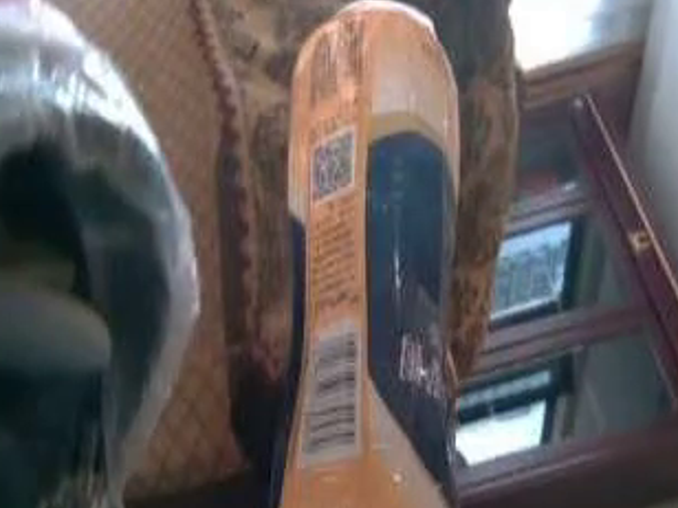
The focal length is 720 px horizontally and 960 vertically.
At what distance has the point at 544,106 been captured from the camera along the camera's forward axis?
362.9 centimetres

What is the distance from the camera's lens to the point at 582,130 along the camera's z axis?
3.458m

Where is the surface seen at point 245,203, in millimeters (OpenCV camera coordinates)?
(-82, -32, 627)

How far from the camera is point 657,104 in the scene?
345.1 cm

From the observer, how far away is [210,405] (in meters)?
0.724

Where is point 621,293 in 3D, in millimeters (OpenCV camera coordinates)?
(1190, 130, 3043)

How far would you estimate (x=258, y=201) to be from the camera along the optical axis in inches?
24.46

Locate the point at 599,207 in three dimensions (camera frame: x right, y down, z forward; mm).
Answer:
(1161, -148, 3254)

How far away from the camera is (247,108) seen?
26.40 inches

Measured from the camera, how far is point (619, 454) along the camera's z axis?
2758mm

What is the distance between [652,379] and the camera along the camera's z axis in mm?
2892

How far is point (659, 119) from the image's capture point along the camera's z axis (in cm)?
343.2
